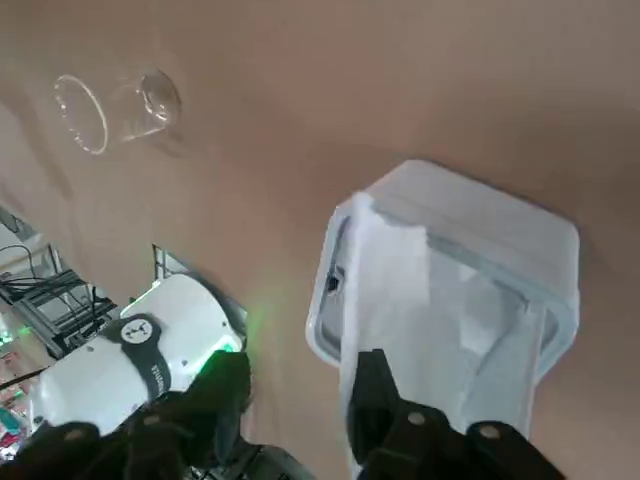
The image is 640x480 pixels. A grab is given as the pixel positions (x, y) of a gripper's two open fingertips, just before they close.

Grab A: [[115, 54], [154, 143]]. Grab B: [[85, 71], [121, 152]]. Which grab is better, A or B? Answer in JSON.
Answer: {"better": "B", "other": "slips"}

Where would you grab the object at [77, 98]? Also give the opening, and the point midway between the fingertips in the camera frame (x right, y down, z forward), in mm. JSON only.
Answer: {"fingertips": [[95, 64], [129, 151]], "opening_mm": 90, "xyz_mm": [-224, -144, 409]}

